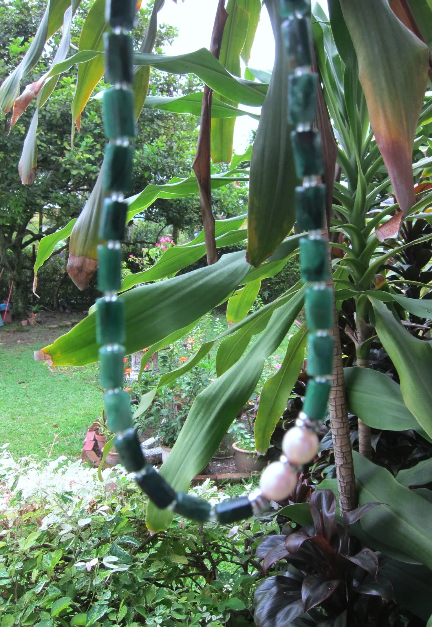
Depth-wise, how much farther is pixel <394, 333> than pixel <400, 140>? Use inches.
10 inches
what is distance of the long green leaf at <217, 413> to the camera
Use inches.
35 inches
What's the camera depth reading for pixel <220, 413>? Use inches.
35 inches
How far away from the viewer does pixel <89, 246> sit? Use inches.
35 inches
